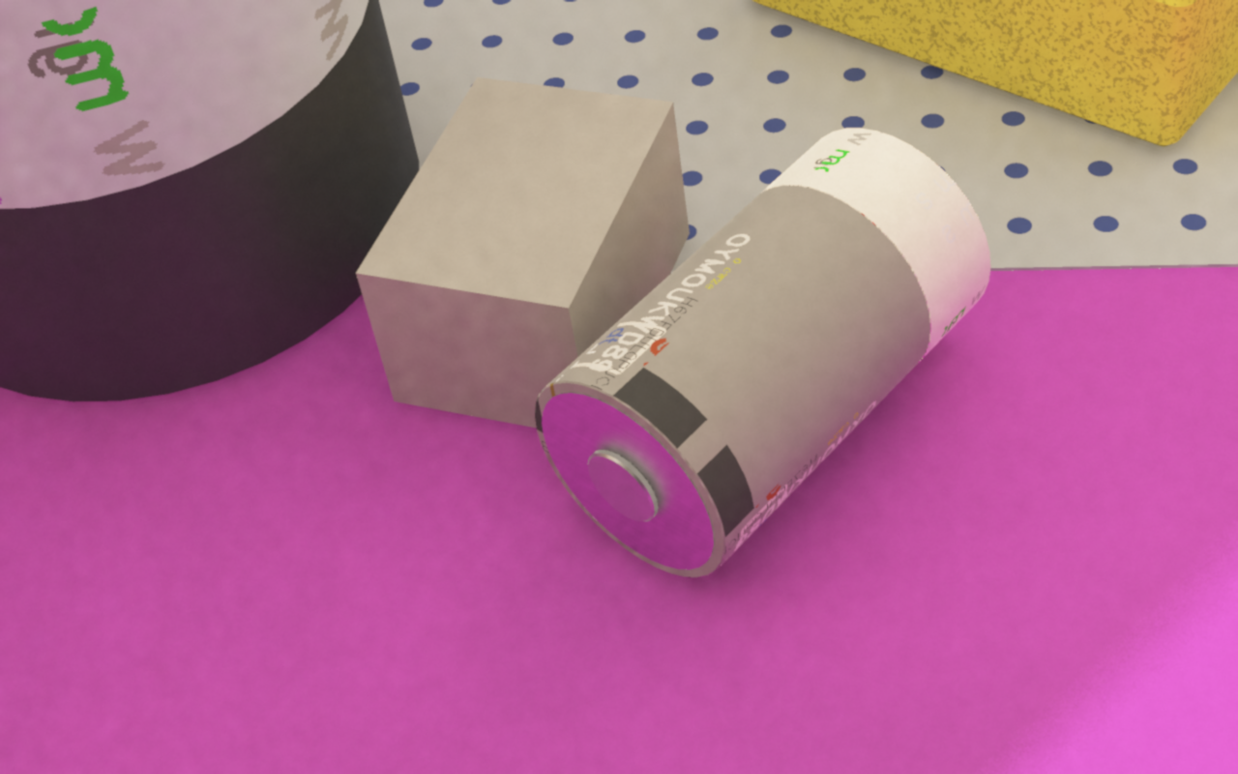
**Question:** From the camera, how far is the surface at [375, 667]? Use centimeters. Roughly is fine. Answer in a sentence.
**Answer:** Along the camera's viewing axis, the surface at [375, 667] is 26cm out.

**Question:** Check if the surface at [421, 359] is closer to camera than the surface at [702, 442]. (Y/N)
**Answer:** N

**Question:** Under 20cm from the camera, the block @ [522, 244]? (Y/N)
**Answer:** N

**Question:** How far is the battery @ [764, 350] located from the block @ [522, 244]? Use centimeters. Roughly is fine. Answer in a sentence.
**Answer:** The battery @ [764, 350] and the block @ [522, 244] are 4cm apart.

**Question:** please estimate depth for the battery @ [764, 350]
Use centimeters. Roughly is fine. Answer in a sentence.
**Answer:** Looking through the camera, the battery @ [764, 350] is about 25cm away.

